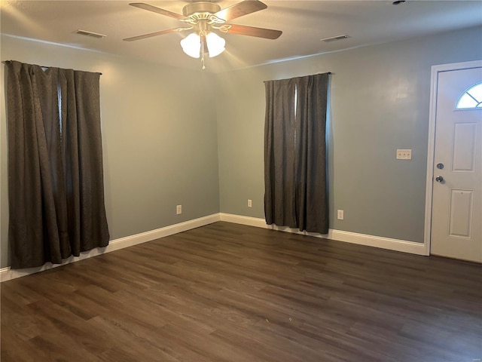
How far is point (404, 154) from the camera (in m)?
3.924
